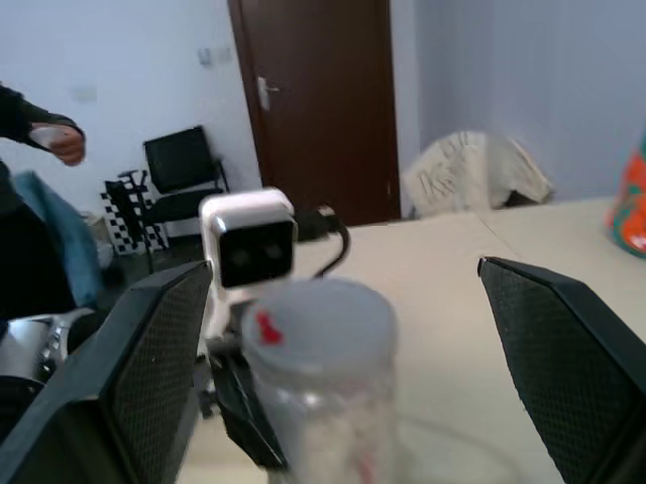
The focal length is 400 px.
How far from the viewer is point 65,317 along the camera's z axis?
1.046 feet

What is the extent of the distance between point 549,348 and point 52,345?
338mm

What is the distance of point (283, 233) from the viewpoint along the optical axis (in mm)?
205

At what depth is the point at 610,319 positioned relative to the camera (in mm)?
66

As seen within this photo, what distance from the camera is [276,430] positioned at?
14.4 cm

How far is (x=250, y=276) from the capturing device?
0.692 feet

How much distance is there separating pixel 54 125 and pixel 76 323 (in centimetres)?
71.8

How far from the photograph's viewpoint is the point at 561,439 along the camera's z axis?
0.071 m

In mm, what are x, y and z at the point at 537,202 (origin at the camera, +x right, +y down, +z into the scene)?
(654, -110, 1180)

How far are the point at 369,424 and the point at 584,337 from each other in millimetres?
83

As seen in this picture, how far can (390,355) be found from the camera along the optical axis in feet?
0.408

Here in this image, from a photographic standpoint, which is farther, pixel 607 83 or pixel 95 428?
pixel 607 83

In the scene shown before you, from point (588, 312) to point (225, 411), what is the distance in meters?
0.153

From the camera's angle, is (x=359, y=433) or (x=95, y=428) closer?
(x=95, y=428)

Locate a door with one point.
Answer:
[317, 105]

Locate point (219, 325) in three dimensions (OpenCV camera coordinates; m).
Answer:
(-0.055, 0.048, 0.218)

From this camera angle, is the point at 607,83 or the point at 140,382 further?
the point at 607,83

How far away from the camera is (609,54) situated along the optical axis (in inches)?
33.20
